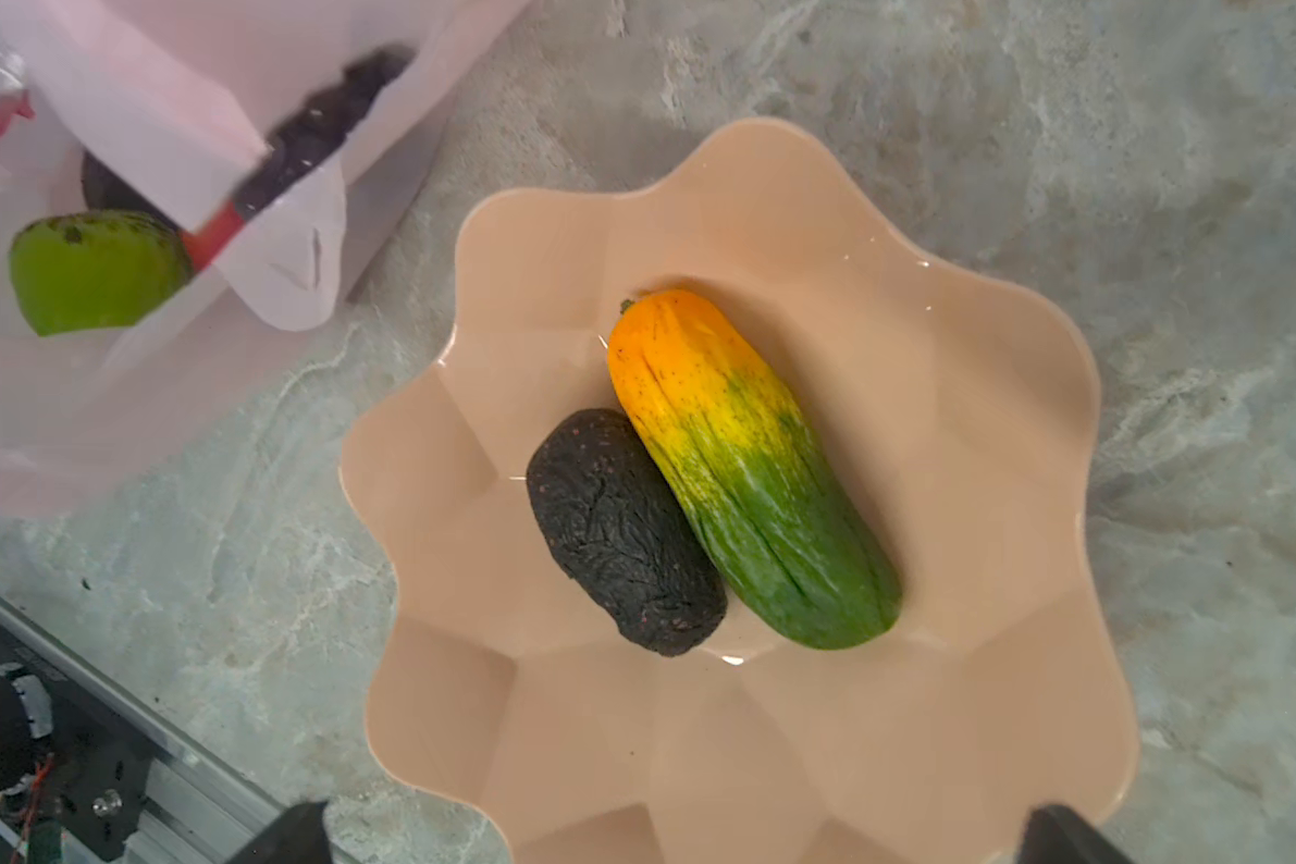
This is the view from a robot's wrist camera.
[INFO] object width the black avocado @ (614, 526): 4.3 centimeters
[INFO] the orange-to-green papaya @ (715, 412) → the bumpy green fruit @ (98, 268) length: 26.9 centimeters
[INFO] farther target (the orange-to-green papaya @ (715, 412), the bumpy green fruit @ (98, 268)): The bumpy green fruit
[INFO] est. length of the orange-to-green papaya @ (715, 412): 12.4 centimeters
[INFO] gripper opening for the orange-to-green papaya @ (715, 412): 4.7 centimeters
